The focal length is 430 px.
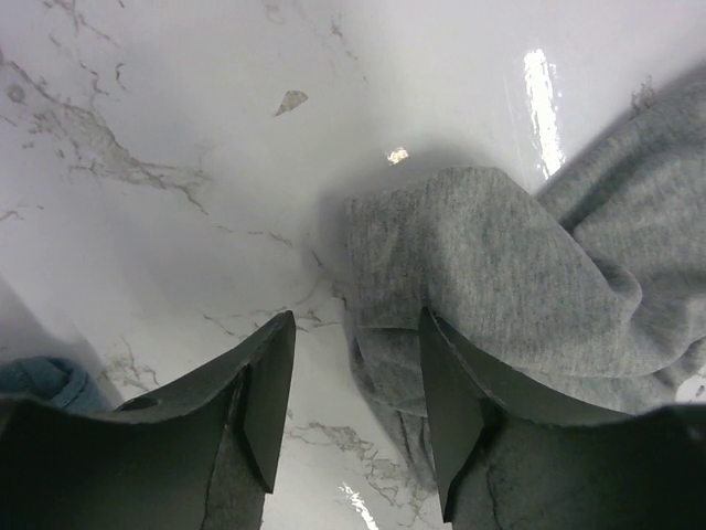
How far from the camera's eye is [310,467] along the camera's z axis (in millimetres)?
195

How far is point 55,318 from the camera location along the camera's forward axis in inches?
5.65

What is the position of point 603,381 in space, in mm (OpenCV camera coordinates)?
(88, 41, 155)

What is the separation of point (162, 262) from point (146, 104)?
0.167 ft

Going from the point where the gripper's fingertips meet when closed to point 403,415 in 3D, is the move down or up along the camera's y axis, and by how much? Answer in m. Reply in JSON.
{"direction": "down", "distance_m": 0.049}

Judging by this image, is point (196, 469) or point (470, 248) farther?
point (470, 248)

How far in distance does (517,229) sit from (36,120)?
15.1 centimetres

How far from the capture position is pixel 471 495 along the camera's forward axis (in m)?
0.082

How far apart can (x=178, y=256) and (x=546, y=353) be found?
5.01 inches

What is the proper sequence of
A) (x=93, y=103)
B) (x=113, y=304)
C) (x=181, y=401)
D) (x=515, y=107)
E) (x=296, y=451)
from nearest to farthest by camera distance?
(x=181, y=401) → (x=93, y=103) → (x=113, y=304) → (x=515, y=107) → (x=296, y=451)

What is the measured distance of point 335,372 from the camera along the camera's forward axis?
0.599 ft

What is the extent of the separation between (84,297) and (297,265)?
0.072 meters

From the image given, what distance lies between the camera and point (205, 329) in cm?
16.0

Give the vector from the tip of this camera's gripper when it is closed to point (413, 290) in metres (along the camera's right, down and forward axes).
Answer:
(0.020, -0.011, -0.005)

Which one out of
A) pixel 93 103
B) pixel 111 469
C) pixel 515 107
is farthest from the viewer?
pixel 515 107

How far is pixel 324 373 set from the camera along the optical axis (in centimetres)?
18.1

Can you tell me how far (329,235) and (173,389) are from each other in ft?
0.298

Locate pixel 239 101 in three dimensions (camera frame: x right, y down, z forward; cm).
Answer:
(-3.9, -5.4, 13.9)

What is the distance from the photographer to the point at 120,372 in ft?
0.511

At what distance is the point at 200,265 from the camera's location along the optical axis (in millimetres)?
152

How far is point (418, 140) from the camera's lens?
0.528 feet

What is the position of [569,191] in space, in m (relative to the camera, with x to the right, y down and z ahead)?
(0.088, -0.032, 0.180)

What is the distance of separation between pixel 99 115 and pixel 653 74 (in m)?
0.213

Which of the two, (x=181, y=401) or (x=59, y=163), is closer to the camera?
(x=181, y=401)

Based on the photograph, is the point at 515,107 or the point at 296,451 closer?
the point at 515,107

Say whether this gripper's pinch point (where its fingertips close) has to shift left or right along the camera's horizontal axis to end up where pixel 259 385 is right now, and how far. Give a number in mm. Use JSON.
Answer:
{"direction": "left", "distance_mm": 21}

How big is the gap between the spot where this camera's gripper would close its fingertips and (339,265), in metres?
0.027
